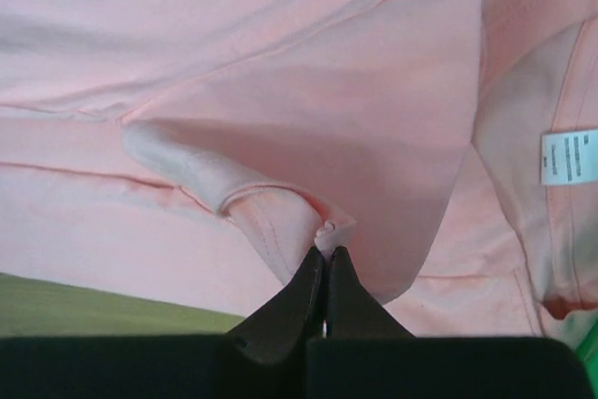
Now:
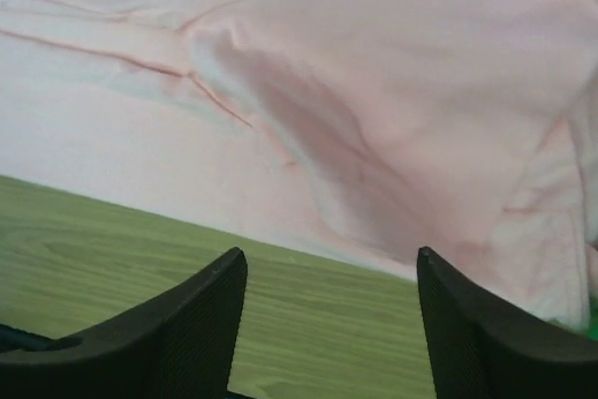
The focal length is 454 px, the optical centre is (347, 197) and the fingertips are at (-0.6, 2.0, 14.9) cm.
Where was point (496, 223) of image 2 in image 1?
[451, 289]
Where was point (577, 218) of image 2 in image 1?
[522, 279]
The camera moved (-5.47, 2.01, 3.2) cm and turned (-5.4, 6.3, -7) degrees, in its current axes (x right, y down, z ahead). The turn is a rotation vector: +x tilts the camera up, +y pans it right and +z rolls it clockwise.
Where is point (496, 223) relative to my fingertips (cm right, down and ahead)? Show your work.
Same point in image 1: (451, 289)
Lens distortion: small
Corrected for the turn = (451, 289) rotated by (5.4, -6.3, 7) degrees = (390, 253)
Disparity in x = 390 - 496 = -106 px
Pixels from centre = 390 - 347 = 43 px
Depth = (focal length * move right - pixels from centre * move ahead) / disparity = (454 * (-5.47) - 43 * 3.2) / (-106) = (-2483.38 - 137.6) / (-106) = -2620.98 / (-106) = 24.7 cm
Right of the camera = (x - centre x) * depth / focal length = (496 - 347) * 24.7 / 454 = 8.1 cm
Down from the camera = (y - centre y) * depth / focal length = (223 - 197) * 24.7 / 454 = 1.4 cm
From the fingertips = (right, down, depth) - fingertips = (8.1, 1.4, 24.7) - (-0.6, 2.0, 14.9) = (8.7, -0.6, 9.8) cm
Between the fingers? no
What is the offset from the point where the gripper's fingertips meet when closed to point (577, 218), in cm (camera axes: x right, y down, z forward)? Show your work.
Same point in image 1: (522, 279)
Lens distortion: small
Corrected for the turn = (522, 279) rotated by (5.4, -6.3, 7) degrees = (457, 250)
Disparity in x = 457 - 577 = -120 px
Pixels from centre = 457 - 347 = 110 px
Depth = (focal length * move right - pixels from centre * move ahead) / disparity = (454 * (-5.47) - 110 * 3.2) / (-120) = (-2483.38 - 352) / (-120) = -2835.38 / (-120) = 23.6 cm
Right of the camera = (x - centre x) * depth / focal length = (577 - 347) * 23.6 / 454 = 12.0 cm
Down from the camera = (y - centre y) * depth / focal length = (218 - 197) * 23.6 / 454 = 1.1 cm
From the fingertips = (right, down, depth) - fingertips = (12.0, 1.1, 23.6) - (-0.6, 2.0, 14.9) = (12.6, -0.9, 8.7) cm
Between the fingers? no
